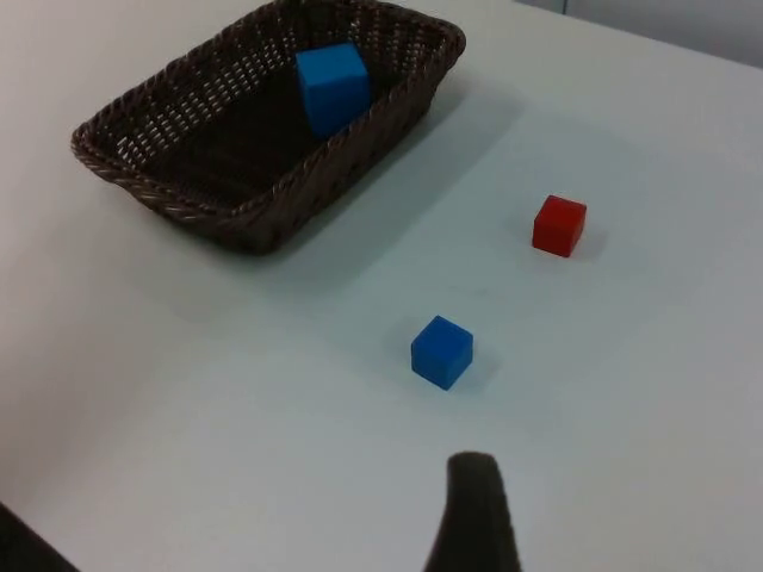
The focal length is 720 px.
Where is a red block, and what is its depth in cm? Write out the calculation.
Pixel: (560, 221)
Edges: (549, 252), (567, 200)
Size in the image = √((567 − 549)² + (252 − 200)²) = 55 px
True size ≈ 4.0 cm
Distance = focal length × true size ÷ size in the image = 720 × 4.0 ÷ 55 = 52.4 cm
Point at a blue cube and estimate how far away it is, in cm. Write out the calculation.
Pixel: (335, 84)
Edges: (302, 97), (368, 83)
Size in the image = √((368 − 302)² + (97 − 83)²) = 67 px
True size ≈ 5.5 cm
Distance = focal length × true size ÷ size in the image = 720 × 5.5 ÷ 67 = 59.1 cm
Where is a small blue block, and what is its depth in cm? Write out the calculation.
Pixel: (444, 346)
Edges: (425, 378), (457, 325)
Size in the image = √((457 − 425)² + (378 − 325)²) = 62 px
True size ≈ 4.1 cm
Distance = focal length × true size ÷ size in the image = 720 × 4.1 ÷ 62 = 47.6 cm
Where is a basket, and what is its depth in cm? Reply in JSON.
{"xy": [210, 142], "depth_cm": 62.6}
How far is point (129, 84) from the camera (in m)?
0.71
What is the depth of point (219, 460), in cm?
44.1
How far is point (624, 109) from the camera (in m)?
0.65
